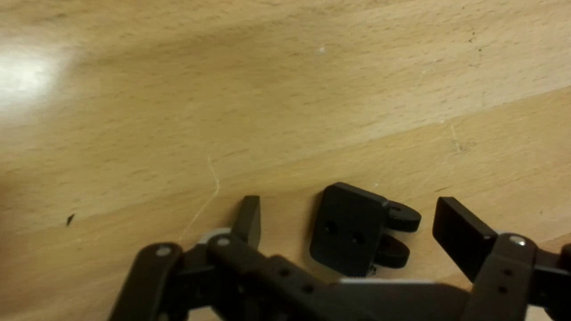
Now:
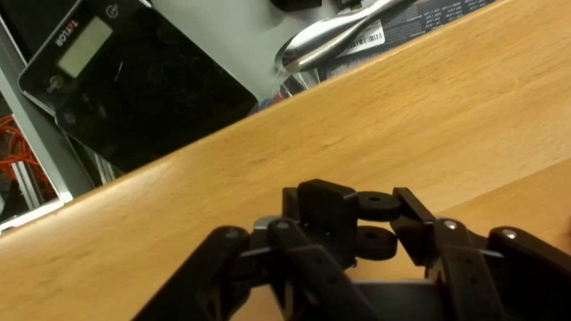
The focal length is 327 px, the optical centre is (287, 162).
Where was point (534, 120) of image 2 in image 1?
out of view
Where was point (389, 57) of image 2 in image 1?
out of view
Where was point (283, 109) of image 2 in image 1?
out of view
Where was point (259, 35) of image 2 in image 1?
out of view
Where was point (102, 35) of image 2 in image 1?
out of view
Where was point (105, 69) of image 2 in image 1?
out of view
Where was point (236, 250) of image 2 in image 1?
on the gripper
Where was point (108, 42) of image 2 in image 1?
out of view
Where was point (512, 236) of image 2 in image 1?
on the gripper
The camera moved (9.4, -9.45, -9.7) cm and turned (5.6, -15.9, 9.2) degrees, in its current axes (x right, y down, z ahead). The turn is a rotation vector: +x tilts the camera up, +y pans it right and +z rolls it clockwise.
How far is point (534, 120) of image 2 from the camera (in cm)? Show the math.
Match in image 1: out of view, so can't triangulate
Depth ≈ 22.2 cm
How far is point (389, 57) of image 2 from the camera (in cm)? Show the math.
Match in image 1: out of view, so can't triangulate
Depth ≈ 21.6 cm
